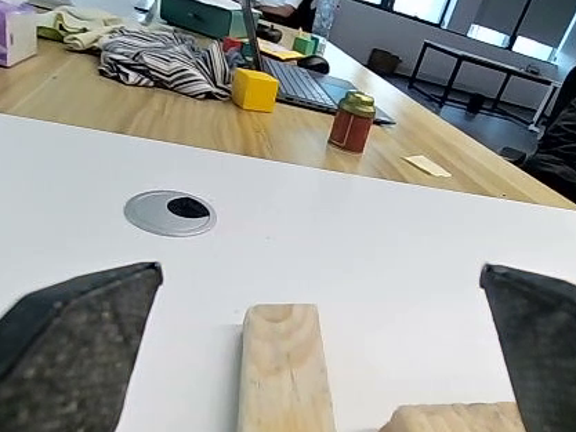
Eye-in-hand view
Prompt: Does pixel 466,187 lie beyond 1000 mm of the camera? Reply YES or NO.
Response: NO.

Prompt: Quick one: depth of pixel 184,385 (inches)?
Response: 7.0 in.

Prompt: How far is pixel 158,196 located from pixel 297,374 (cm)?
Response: 18.4 cm.

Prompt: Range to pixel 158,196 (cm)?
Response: 30.5 cm.

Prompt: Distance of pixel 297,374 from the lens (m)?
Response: 0.169 m.

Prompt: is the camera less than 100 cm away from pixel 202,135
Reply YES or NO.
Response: YES.

